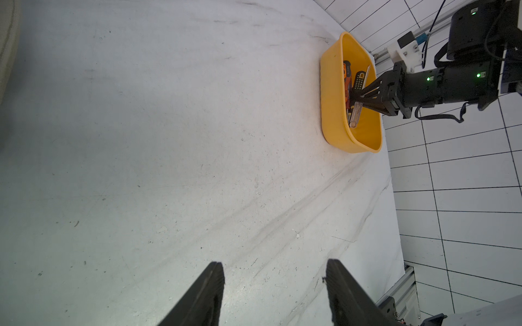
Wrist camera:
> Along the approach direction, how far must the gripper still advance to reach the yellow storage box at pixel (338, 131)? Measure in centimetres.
31.5 cm
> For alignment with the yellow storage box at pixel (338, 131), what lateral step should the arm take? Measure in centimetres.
right: 14.9 cm
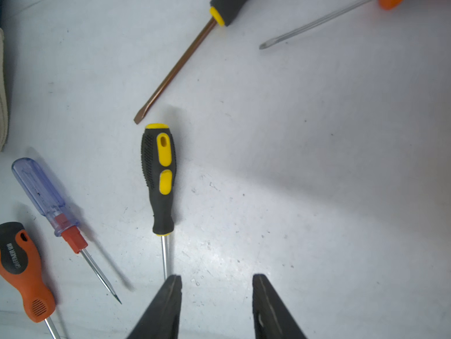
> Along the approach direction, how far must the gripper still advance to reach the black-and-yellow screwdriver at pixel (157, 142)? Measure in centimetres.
7.5 cm
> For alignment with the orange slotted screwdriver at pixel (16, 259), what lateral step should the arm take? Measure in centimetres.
left: 20.1 cm
